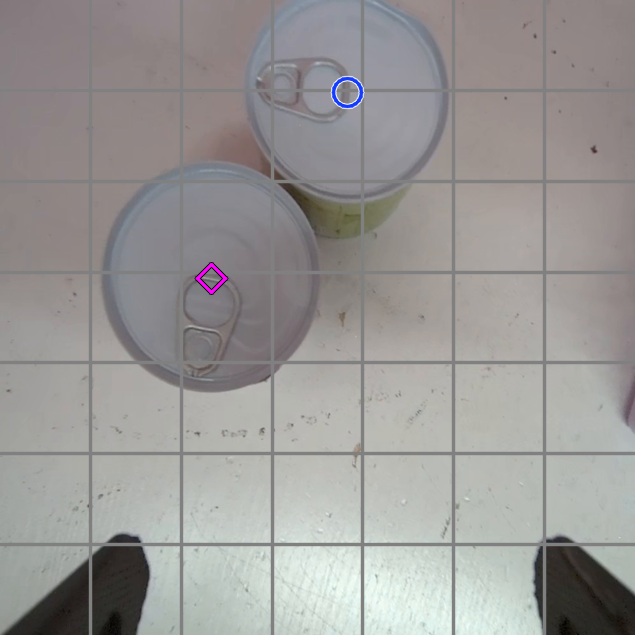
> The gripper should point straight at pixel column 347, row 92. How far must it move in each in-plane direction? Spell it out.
right: zero centimetres, then up: nine centimetres
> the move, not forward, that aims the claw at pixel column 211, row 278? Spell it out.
left: four centimetres, then up: three centimetres
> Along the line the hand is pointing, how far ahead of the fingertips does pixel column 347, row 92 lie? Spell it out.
eleven centimetres
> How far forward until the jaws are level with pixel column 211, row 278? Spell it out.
eight centimetres
